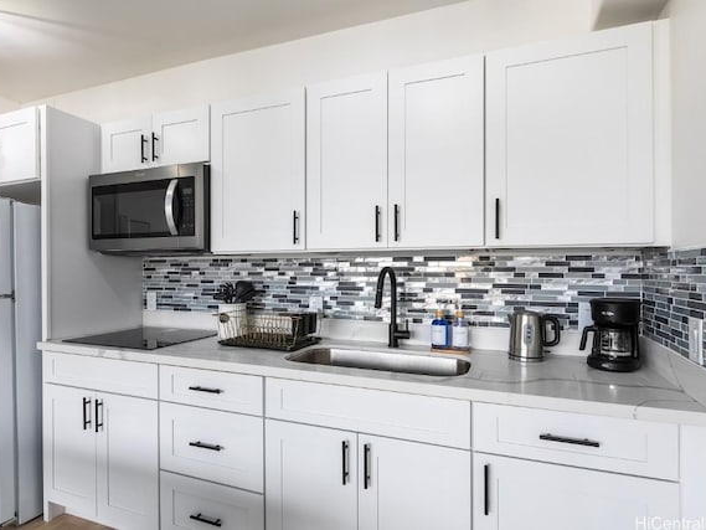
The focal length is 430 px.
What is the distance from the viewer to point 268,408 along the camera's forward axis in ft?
5.29

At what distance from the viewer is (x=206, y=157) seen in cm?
209

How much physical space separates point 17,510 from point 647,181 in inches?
121

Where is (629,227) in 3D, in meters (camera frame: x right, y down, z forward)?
(0.94, -0.13, 1.47)

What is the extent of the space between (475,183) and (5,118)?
245 cm

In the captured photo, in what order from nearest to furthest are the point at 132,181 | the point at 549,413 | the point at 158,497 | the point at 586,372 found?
the point at 549,413
the point at 586,372
the point at 158,497
the point at 132,181

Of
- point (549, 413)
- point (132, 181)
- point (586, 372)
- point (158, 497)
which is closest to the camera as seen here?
point (549, 413)

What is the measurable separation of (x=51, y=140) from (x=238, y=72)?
40.5 inches

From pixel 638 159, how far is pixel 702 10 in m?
0.44

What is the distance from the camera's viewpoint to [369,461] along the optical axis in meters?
1.46

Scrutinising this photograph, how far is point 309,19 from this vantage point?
6.71ft

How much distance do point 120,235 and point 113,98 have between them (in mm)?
1130

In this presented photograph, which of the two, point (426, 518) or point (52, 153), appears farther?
point (52, 153)

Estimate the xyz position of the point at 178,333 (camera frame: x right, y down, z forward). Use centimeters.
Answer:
(-100, 39, 239)

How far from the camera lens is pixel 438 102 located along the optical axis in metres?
1.69

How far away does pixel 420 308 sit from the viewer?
2036 millimetres

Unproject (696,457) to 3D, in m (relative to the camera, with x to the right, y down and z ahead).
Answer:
(0.90, 0.51, 1.15)

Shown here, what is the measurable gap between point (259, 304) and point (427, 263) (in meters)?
0.97

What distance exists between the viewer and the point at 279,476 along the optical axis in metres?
1.59

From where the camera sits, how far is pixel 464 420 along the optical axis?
1.35 m

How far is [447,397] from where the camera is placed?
4.46ft

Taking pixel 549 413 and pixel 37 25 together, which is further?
pixel 37 25

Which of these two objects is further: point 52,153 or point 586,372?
point 52,153
